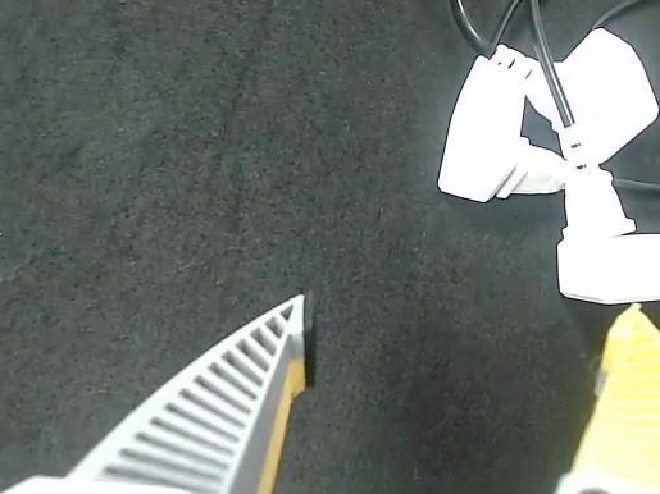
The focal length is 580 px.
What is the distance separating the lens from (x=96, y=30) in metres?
0.238

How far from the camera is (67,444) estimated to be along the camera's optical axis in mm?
181

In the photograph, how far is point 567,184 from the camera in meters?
0.206

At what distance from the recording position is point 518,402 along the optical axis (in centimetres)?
19.3

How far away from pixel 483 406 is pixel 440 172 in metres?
0.087

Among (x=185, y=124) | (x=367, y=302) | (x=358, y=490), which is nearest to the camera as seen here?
(x=358, y=490)

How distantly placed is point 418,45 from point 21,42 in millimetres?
162

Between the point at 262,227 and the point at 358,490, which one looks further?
the point at 262,227

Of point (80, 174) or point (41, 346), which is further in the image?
point (80, 174)

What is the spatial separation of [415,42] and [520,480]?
0.173m

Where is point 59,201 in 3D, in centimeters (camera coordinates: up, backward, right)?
(1.6, -20.9, -9.6)

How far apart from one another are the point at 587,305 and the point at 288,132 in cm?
12.7

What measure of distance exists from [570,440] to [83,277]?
169 mm

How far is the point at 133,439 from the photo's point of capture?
0.087 meters

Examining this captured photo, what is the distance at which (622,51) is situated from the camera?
0.216 metres

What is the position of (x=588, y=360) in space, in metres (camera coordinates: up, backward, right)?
(-0.038, -0.200, 0.088)

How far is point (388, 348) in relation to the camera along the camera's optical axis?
0.197m

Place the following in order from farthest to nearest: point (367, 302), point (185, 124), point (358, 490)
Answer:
1. point (185, 124)
2. point (367, 302)
3. point (358, 490)

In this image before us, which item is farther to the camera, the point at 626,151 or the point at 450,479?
the point at 626,151

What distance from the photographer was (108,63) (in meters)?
0.232

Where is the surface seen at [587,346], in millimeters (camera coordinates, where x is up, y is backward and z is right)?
(-34, -201, 89)

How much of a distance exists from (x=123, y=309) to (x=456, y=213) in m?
0.122

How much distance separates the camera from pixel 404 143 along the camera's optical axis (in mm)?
227
